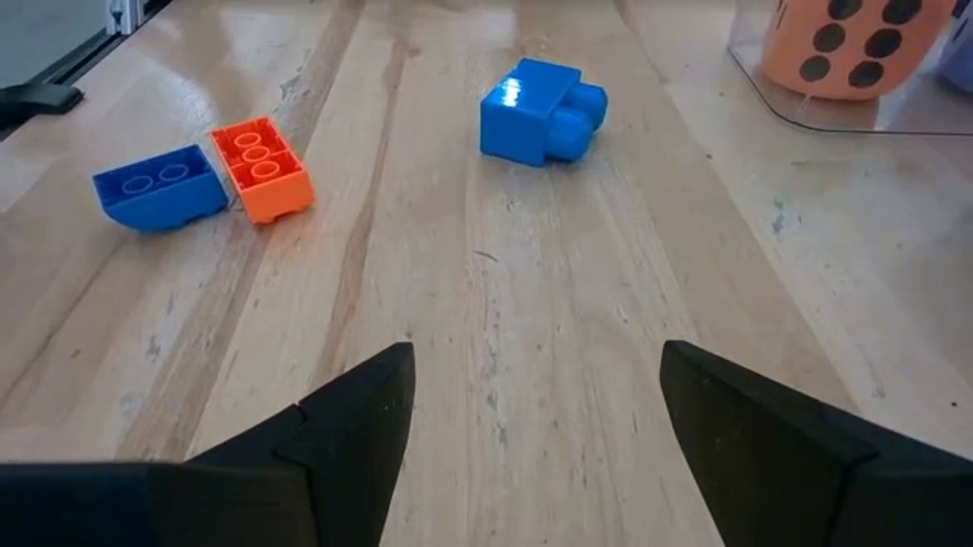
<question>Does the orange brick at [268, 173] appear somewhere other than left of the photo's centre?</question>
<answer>no</answer>
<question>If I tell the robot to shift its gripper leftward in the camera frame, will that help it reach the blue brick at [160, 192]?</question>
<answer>yes</answer>
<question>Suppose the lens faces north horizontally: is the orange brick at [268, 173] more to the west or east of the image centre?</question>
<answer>west</answer>
